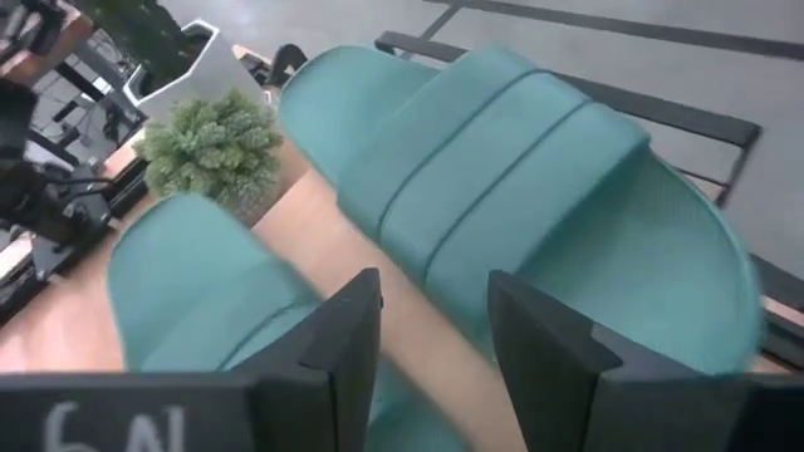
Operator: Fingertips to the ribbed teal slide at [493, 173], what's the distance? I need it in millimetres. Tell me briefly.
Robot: Around 55 mm, I'd say.
